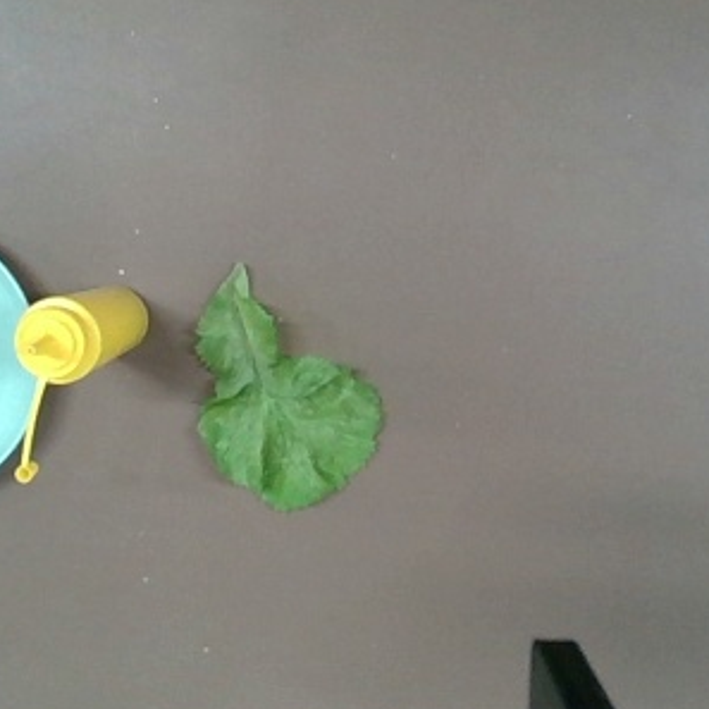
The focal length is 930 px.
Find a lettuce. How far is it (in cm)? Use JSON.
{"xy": [287, 426], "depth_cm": 63.8}
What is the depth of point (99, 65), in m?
0.626
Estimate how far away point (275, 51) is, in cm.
62.3
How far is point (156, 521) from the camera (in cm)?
65.8
